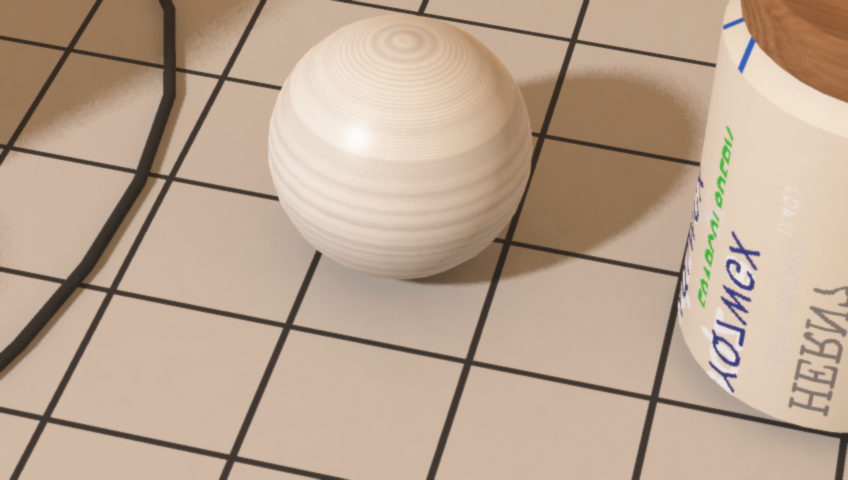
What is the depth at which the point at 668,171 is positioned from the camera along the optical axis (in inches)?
23.62

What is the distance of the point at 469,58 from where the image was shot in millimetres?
530

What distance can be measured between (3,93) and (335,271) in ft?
0.391

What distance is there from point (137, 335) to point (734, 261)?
5.90 inches

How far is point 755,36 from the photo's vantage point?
1.562ft

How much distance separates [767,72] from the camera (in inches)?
18.69

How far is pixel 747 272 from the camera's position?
1.650ft

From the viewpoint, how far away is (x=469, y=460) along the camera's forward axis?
20.32 inches

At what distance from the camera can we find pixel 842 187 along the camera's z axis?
47.2 cm

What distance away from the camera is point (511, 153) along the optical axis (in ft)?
1.743

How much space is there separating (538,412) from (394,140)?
0.075 metres

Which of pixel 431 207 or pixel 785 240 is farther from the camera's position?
pixel 431 207

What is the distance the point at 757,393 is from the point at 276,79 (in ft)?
0.591

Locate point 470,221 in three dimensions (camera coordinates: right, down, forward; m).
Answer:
(0.011, -0.004, 0.529)

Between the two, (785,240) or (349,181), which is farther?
(349,181)

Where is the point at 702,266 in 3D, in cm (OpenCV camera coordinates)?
(6.7, 0.6, 52.1)

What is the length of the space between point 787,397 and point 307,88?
0.137m

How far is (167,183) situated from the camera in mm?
588

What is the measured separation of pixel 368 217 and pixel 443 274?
48 millimetres

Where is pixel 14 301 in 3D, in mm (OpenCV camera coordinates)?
(-104, 16, 551)
